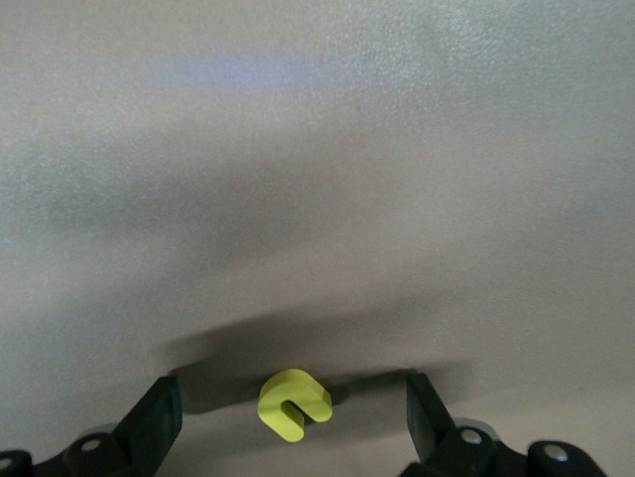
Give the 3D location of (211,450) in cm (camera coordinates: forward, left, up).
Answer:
(15.6, 4.4, -8.6)

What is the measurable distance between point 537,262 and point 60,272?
0.167 m

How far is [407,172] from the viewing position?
124mm

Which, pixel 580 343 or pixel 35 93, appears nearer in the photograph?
pixel 35 93

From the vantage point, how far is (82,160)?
12.1cm

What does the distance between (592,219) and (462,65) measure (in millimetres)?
69

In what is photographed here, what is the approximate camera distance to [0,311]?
0.136m

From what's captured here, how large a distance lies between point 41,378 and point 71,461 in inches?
2.55

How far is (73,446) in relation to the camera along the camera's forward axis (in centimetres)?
10.2

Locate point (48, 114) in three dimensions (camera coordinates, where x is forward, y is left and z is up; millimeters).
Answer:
(117, 84, 39)

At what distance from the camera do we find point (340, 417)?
152mm

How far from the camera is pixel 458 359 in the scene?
145 mm

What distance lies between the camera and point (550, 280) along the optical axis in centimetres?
13.6

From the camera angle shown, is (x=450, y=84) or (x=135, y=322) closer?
(x=450, y=84)

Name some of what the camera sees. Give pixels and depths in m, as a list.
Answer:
- small yellow letter (294,404): 0.150 m

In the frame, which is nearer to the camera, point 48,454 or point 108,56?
point 108,56

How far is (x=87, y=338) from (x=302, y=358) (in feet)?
0.260

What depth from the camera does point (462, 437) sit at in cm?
10.3
